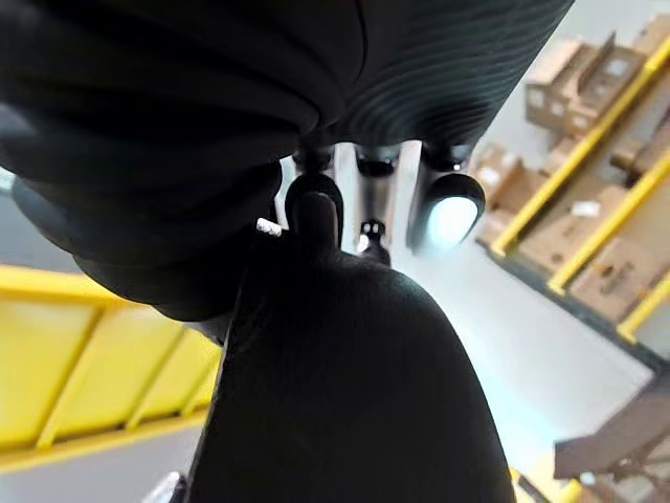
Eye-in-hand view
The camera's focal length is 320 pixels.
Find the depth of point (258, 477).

5.3 centimeters

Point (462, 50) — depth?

6.7 centimeters

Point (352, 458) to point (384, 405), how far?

1.2 centimeters

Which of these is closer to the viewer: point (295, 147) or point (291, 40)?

point (291, 40)

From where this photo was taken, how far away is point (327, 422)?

6.2 centimeters

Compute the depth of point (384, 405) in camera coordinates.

6.4 centimeters

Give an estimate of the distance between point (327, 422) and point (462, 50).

8.2 centimeters

